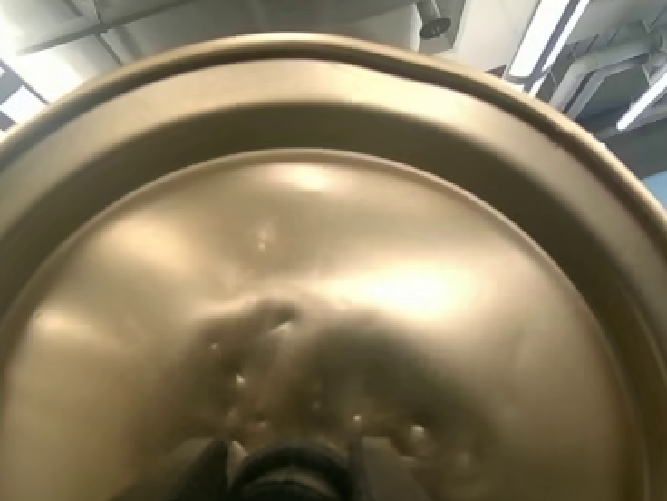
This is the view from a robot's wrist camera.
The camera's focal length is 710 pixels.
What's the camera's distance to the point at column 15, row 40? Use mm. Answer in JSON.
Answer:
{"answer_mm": 2454}
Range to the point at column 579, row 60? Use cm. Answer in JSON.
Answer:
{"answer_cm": 429.4}
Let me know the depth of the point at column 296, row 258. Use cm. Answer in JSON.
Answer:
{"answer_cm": 14.2}
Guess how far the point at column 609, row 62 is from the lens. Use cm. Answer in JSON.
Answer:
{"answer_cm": 423.5}
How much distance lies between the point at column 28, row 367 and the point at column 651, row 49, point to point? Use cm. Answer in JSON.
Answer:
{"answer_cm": 464.9}
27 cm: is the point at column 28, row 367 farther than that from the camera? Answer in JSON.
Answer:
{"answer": false}
